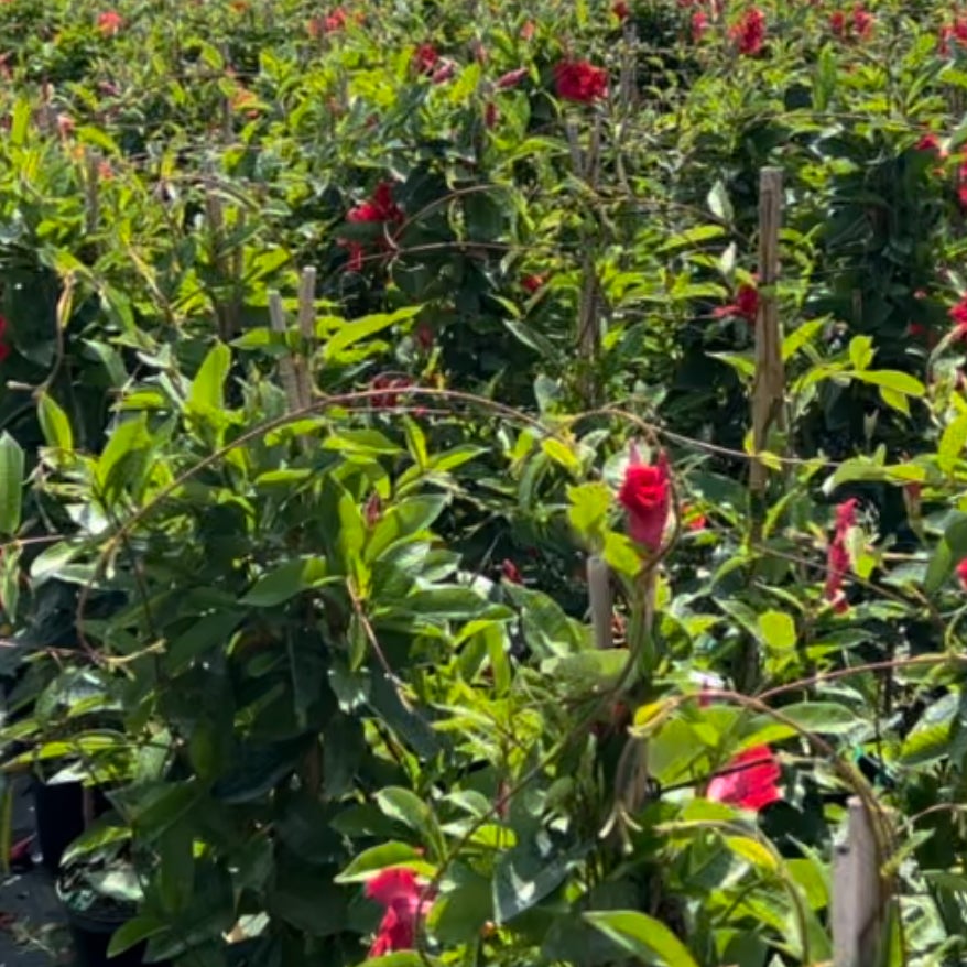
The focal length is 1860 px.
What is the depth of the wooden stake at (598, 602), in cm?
144.2
